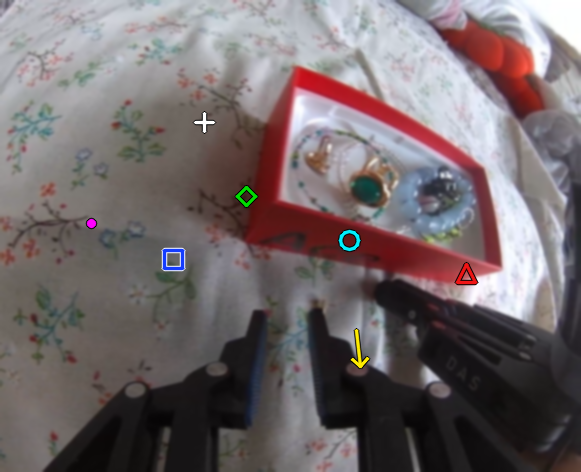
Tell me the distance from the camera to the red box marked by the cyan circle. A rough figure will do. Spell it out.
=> five inches
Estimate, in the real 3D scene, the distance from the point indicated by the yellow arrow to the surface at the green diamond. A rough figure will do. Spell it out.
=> four inches
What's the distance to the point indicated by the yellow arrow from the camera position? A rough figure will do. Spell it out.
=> three inches
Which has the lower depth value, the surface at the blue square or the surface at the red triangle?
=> the surface at the blue square
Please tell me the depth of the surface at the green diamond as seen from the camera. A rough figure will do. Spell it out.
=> six inches
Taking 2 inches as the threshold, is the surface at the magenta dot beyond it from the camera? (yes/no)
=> yes
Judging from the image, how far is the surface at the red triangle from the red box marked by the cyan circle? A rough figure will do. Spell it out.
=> four inches
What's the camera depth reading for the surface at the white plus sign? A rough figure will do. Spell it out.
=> six inches
